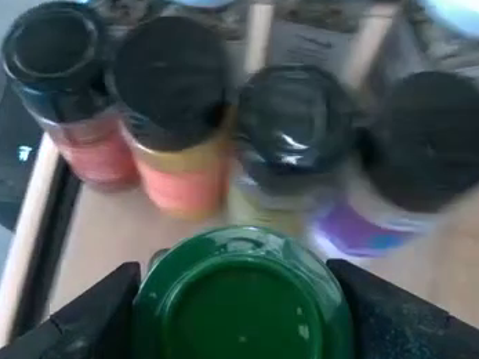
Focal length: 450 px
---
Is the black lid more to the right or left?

Left.

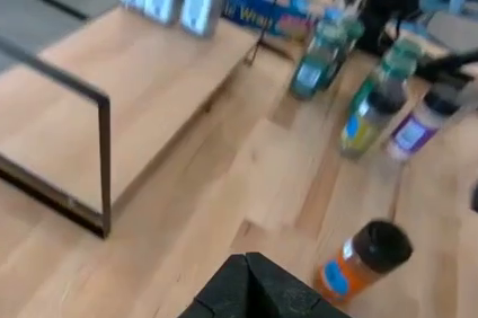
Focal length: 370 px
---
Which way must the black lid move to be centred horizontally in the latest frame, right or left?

Left.

